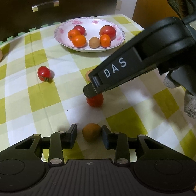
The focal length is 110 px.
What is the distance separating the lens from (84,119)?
17.7 cm

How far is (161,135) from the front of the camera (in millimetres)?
175

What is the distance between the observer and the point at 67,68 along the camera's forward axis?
226 millimetres

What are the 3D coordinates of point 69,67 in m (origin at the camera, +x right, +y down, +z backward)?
(-0.059, -0.065, -0.229)

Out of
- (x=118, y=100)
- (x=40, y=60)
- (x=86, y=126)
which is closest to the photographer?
(x=86, y=126)

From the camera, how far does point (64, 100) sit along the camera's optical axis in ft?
0.619

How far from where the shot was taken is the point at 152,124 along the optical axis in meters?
0.186

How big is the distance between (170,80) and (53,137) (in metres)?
0.119

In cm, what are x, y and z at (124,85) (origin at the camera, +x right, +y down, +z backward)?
(5.3, -2.5, -22.1)

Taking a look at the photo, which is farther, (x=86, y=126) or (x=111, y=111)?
(x=111, y=111)

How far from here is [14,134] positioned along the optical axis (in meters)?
0.143

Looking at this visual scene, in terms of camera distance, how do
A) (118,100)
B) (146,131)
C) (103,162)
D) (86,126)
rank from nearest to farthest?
(103,162), (86,126), (146,131), (118,100)

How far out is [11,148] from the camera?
0.058 metres

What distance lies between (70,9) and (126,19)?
0.743ft

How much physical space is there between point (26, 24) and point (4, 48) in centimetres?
11.6

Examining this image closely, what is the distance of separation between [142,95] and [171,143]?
114 mm

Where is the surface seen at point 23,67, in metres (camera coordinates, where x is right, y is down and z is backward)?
(-0.171, -0.073, -0.215)

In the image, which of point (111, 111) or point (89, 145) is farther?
point (111, 111)

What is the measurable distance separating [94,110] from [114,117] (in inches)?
1.43

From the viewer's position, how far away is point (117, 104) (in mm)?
198

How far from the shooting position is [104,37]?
0.777 ft

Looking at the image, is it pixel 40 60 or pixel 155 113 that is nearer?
pixel 155 113

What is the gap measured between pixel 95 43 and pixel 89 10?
233 millimetres
